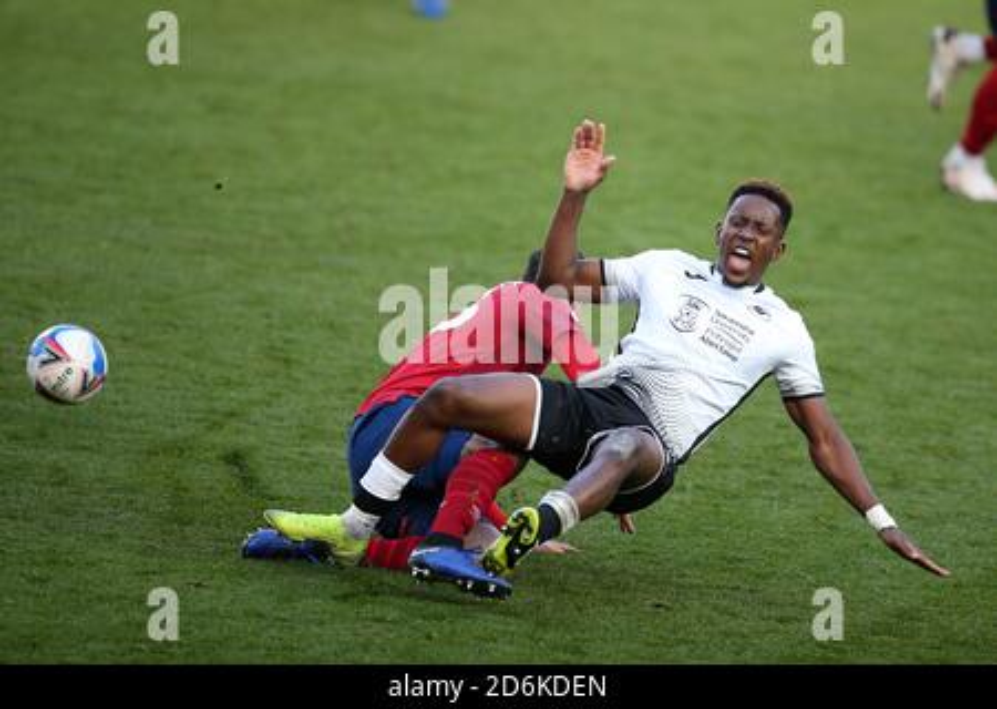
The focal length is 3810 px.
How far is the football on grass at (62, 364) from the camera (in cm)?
1385.2
